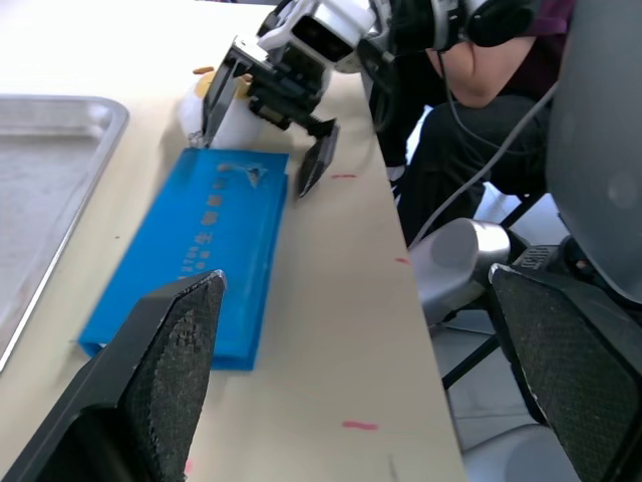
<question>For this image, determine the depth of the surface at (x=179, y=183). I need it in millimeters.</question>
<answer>272</answer>
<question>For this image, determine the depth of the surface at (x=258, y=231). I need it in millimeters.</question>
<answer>241</answer>
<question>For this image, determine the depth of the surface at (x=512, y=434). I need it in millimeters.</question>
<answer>330</answer>
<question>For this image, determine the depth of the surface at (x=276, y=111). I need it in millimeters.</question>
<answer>312</answer>
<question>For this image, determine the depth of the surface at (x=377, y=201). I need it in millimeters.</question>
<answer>296</answer>
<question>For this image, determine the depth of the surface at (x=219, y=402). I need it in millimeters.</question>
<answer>185</answer>
